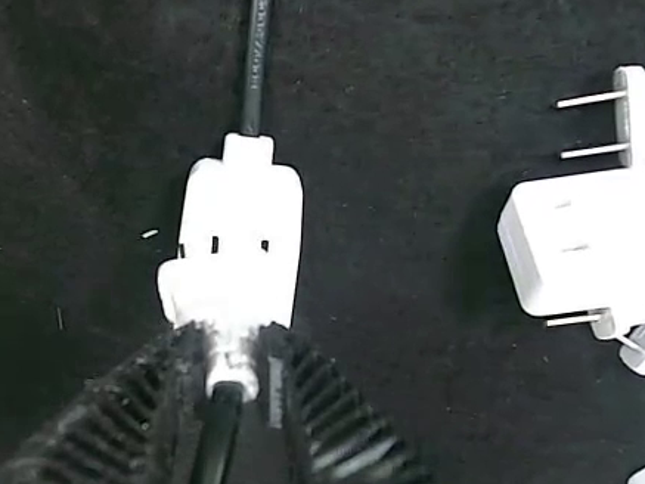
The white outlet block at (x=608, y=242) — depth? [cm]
Approximately 16cm.
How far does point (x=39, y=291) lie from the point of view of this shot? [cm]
Approximately 18cm.
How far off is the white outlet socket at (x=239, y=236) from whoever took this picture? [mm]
Approximately 153mm.
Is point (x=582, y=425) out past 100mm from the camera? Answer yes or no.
Yes.
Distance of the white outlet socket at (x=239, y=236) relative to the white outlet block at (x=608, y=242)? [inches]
Approximately 3in.
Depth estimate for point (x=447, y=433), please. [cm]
Approximately 21cm.
